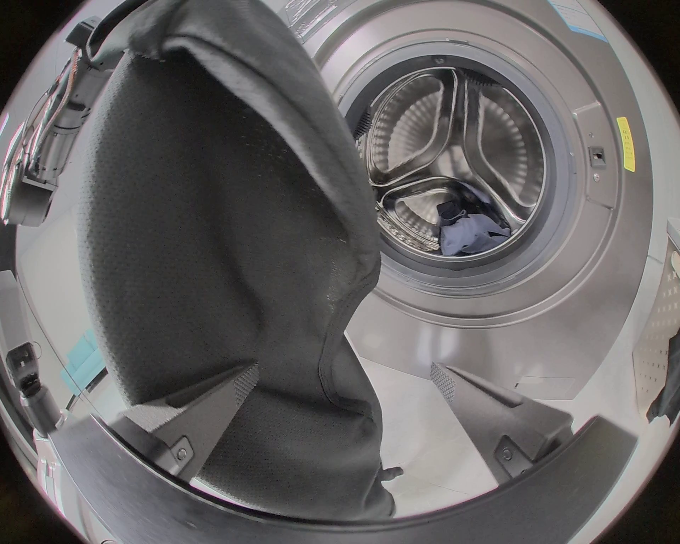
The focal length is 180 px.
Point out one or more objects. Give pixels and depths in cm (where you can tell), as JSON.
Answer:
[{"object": "blue clothes", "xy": [470, 234]}, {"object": "garment", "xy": [213, 248]}, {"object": "ribbed shiny steel drum", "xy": [452, 157], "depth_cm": 35.5}]

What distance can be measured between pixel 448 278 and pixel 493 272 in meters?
0.07

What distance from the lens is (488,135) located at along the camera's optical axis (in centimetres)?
28.0

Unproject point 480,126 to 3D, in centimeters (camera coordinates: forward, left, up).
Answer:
(28.0, -30.8, 32.0)

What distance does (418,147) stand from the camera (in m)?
0.40

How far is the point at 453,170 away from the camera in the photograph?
37.4cm

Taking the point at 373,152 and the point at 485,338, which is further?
the point at 373,152

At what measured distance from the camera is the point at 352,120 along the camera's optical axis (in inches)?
8.57

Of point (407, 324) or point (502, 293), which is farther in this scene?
point (407, 324)

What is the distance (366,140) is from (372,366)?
674 millimetres

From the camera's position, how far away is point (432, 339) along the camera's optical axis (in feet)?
1.04

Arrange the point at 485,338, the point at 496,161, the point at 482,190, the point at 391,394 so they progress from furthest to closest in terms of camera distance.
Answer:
the point at 391,394 → the point at 482,190 → the point at 496,161 → the point at 485,338

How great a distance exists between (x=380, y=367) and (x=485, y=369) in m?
0.30

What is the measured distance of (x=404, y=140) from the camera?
1.352 ft

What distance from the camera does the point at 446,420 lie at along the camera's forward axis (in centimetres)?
30.3

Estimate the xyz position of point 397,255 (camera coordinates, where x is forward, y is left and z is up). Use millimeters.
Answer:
(318, -99, 28)

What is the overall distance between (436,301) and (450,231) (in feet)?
0.77

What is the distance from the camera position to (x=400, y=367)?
0.44m
